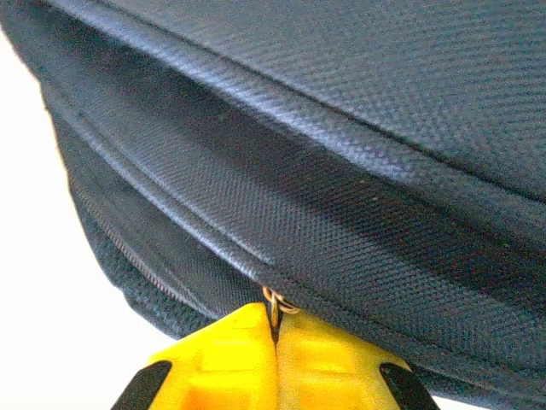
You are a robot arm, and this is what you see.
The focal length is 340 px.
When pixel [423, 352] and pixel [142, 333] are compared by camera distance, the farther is pixel [142, 333].
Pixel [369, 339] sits 2.8 inches from the camera.
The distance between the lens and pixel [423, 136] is 2.4 inches.
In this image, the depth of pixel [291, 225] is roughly 3.2 inches.
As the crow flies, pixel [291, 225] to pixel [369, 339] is 1.2 inches.
